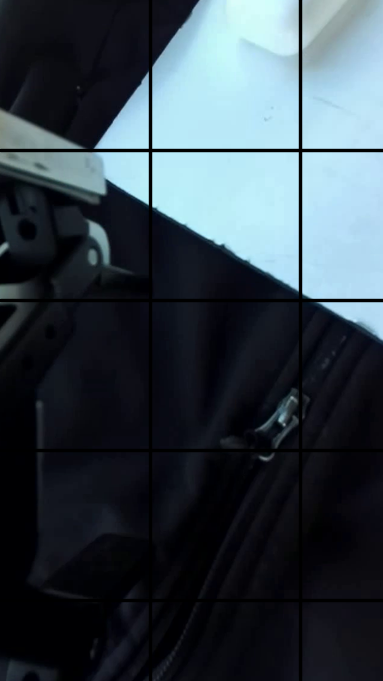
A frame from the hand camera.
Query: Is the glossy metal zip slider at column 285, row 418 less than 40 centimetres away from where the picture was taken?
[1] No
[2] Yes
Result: [2]
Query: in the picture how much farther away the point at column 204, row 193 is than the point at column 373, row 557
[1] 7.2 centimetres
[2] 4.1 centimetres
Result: [2]
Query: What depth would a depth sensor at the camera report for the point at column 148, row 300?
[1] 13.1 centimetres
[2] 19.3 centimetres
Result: [2]
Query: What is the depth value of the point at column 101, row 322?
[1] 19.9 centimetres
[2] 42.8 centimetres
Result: [1]
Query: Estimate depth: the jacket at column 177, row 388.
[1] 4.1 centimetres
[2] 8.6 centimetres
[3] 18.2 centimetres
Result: [3]
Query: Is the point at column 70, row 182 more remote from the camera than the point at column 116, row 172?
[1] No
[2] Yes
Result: [1]
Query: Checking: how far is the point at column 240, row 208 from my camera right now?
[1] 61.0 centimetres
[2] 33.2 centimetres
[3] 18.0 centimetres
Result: [3]
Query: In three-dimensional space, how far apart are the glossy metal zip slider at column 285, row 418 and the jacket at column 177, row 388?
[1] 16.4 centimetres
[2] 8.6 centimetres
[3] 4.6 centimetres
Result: [3]
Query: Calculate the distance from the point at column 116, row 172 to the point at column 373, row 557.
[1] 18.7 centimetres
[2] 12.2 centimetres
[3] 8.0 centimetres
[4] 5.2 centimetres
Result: [1]
